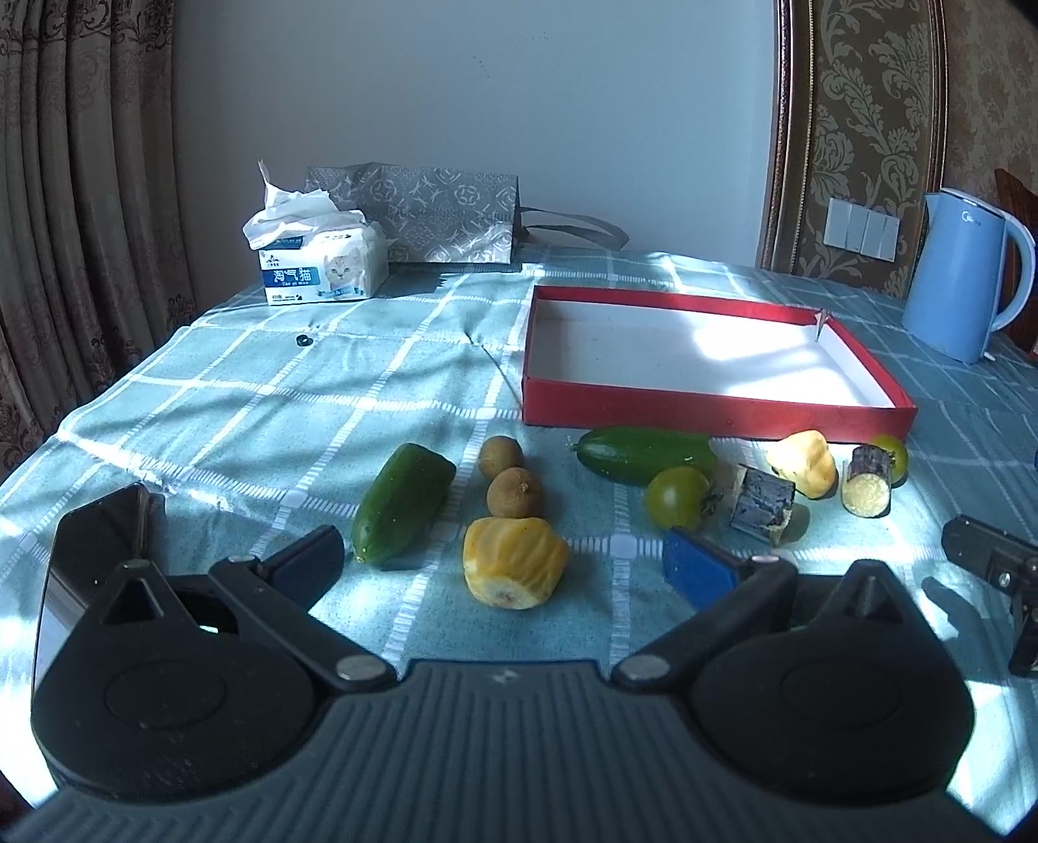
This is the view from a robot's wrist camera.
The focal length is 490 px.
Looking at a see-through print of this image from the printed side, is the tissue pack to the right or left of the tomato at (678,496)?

left

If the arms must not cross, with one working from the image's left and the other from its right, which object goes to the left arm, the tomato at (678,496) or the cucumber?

the cucumber

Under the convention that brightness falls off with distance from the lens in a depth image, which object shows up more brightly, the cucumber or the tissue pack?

the cucumber

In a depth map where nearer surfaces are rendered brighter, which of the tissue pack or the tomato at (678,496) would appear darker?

the tissue pack

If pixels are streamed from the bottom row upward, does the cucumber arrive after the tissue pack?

no

